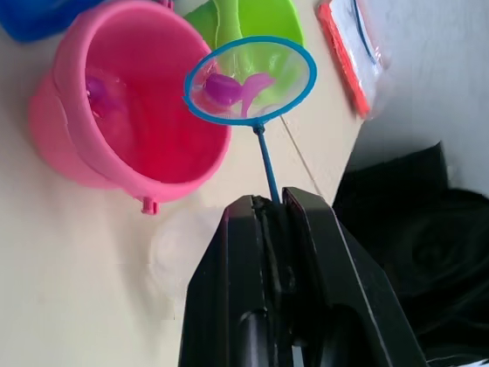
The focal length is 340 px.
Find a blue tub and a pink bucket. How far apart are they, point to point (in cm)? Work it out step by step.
Blue tub: pixel (33, 12), depth: about 20.1 cm
Pink bucket: pixel (141, 143), depth: about 26.0 cm
Gap in the image plane: about 8.4 cm
Depth gap = 26.0 - 20.1 = 5.9 cm
Straight-line distance = sqrt(gap in the image plane^2 + depth gap^2) = sqrt(8.4^2 + 5.9^2) = 10.3 cm
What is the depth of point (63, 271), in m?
0.22
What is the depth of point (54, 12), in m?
0.20
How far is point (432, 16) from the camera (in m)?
0.74
